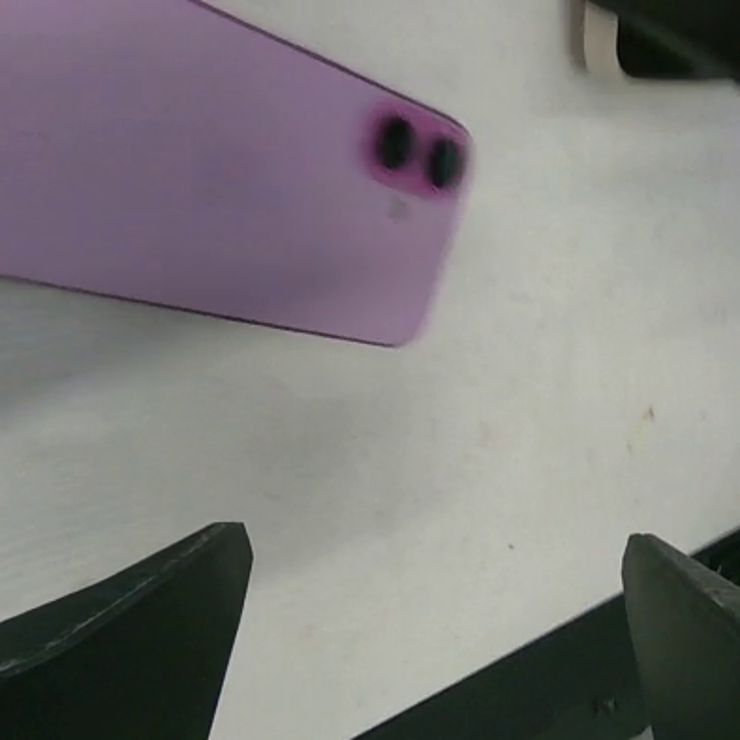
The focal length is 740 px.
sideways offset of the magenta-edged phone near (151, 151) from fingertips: 0.07 metres to the left
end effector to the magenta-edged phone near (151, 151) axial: 0.09 metres
